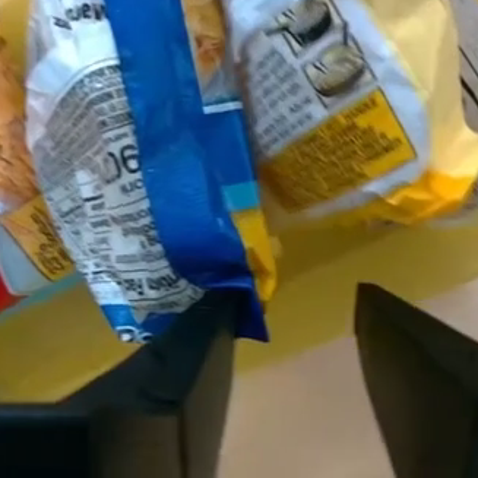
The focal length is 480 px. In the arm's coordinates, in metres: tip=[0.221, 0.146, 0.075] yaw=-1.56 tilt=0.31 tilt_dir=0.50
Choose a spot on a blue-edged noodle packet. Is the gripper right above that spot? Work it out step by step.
Blue-edged noodle packet: pixel (149, 142)
Where the gripper would land: (313, 249)
Gap right in the image: about -0.028 m
Gap up in the image: about 0.036 m
Image right, in the arm's axes = (cos(yaw), sin(yaw)) = (cos(-1.56), sin(-1.56)) = (0.011, -1.000)
Image up, in the arm's axes = (-sin(yaw), cos(yaw)) = (1.000, 0.011)
Move = gap right * image right + gap up * image up = -0.028 * (0.011, -1.000) + 0.036 * (1.000, 0.011) = (0.036, 0.028) m
New position = tip + move = (0.221, 0.146) + (0.036, 0.028) = (0.257, 0.174) m
Distance to move = sqrt(0.036^2 + 0.028^2) = 0.046 m
Lined up (within 0.02 m)? 0.046 >= 0.02, so no
